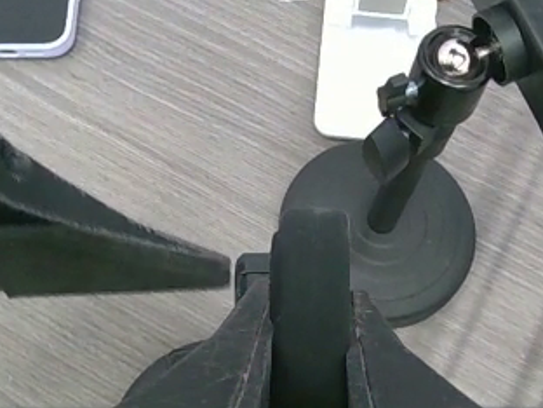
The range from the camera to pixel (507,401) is 354 mm.
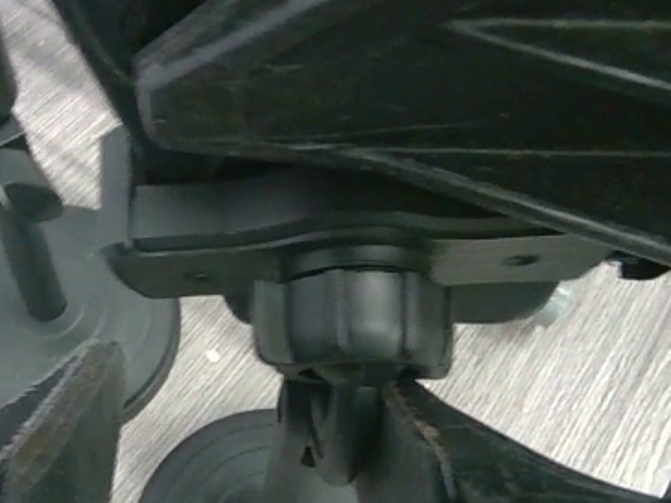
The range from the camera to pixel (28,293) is 269 mm.
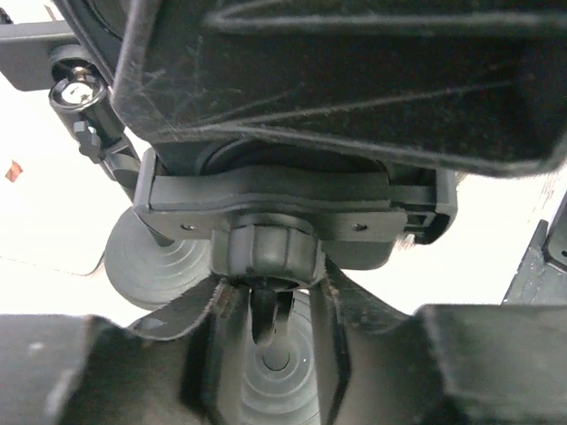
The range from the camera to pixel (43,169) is 362 mm.
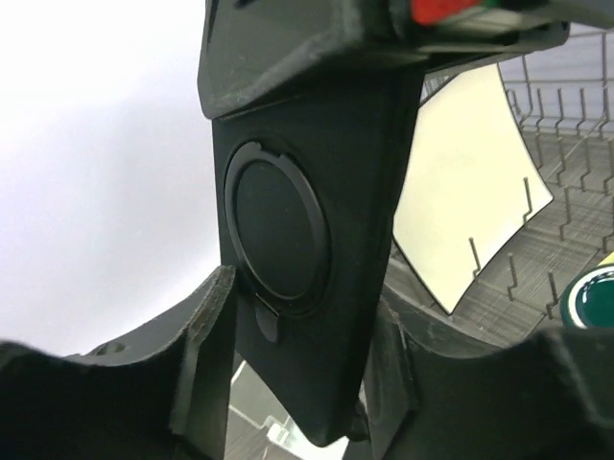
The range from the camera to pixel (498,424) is 46 mm.
